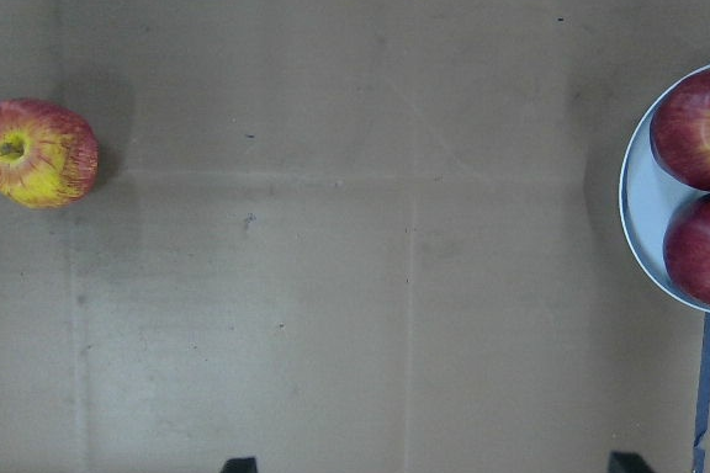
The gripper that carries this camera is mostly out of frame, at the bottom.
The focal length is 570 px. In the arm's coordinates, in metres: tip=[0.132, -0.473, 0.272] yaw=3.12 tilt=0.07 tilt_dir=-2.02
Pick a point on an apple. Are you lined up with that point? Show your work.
Apple: at (43, 144)
Where the gripper would land: (396, 325)
Gap right in the picture ≈ -0.218 m
Gap up in the picture ≈ 0.127 m
Picture right, in the arm's axes = (cos(yaw), sin(yaw)) = (cos(3.12), sin(3.12)) = (-1.000, 0.022)
Picture up, in the arm's axes = (-sin(yaw), cos(yaw)) = (-0.022, -1.000)
Move = gap right * picture right + gap up * picture up = -0.218 * (-1.000, 0.022) + 0.127 * (-0.022, -1.000) = (0.215, -0.132) m
Goal = tip + move = (0.132, -0.473) + (0.215, -0.132) = (0.347, -0.605) m
Distance to move = sqrt(0.215^2 + (-0.132)^2) = 0.252 m
Lined up (within 0.02 m)? 0.252 >= 0.02, so no
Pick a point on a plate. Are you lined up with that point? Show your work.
Plate: at (651, 195)
Where the gripper would land: (396, 325)
Gap right in the picture ≈ 0.187 m
Gap up in the picture ≈ 0.094 m
Picture right, in the arm's axes = (cos(yaw), sin(yaw)) = (cos(3.12), sin(3.12)) = (-1.000, 0.022)
Picture up, in the arm's axes = (-sin(yaw), cos(yaw)) = (-0.022, -1.000)
Move = gap right * picture right + gap up * picture up = 0.187 * (-1.000, 0.022) + 0.094 * (-0.022, -1.000) = (-0.189, -0.090) m
Goal = tip + move = (0.132, -0.473) + (-0.189, -0.090) = (-0.057, -0.563) m
Distance to move = sqrt((-0.189)^2 + (-0.090)^2) = 0.209 m
Lined up (within 0.02 m)? 0.209 >= 0.02, so no
